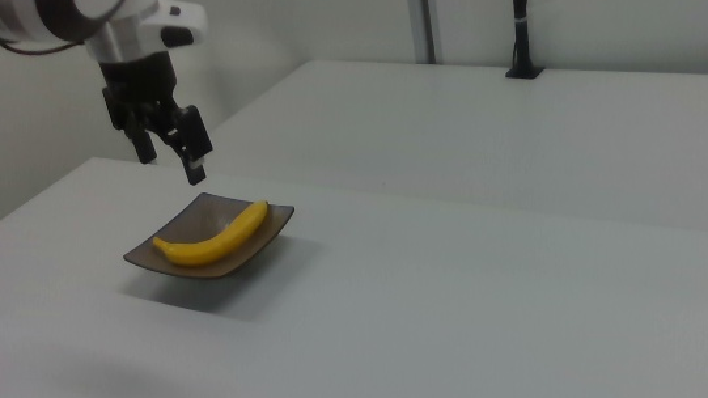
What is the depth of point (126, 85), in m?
0.87
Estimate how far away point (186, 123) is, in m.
0.89
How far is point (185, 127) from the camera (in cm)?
89.0
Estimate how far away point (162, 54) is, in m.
0.88
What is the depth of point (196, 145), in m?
0.92
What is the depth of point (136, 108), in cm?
92.6
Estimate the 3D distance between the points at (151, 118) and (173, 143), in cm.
3.7
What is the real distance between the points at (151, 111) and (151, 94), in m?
0.03
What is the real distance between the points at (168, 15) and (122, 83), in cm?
9.2
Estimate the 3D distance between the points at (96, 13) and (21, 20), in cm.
6.4
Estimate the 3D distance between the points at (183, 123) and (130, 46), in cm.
9.9
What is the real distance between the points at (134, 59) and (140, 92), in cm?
3.6
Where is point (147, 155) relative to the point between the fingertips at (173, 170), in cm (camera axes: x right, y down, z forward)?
-3.7, -2.1, 1.4
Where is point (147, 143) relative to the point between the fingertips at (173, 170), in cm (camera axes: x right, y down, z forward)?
-3.5, -3.5, 0.9
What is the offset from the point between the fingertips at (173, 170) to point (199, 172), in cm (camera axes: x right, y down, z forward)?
4.3, 0.5, -3.9
